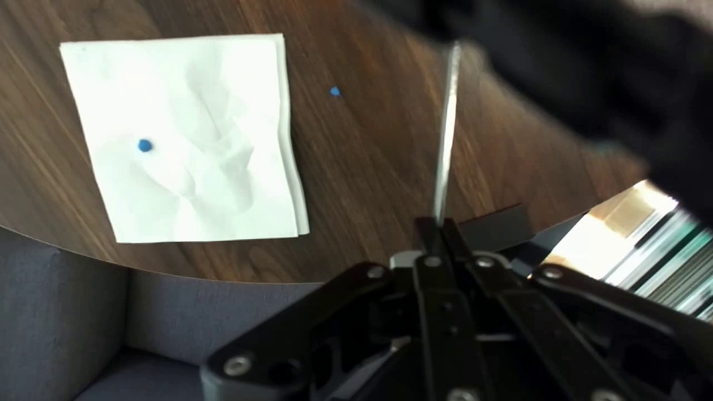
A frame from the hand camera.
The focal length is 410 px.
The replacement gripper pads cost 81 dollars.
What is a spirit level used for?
It is used to check whether a surface is perfectly horizontal or vertical.
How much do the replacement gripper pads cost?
The replacement gripper pads cost 81 dollars.
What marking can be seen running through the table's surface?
Streaky wood grain
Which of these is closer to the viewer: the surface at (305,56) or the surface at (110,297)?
surface at (305,56)
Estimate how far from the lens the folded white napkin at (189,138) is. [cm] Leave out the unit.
23.6
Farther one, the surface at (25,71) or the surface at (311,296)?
surface at (25,71)
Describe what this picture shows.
A black gripper with a thin metallic strip between its parts is over a wooden table that holds a folded white napkin and two small blue bits, with grey upholstery below.
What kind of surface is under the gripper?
It is a dark brown wooden tabletop with a curved edge.
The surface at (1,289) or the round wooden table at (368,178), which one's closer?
round wooden table at (368,178)
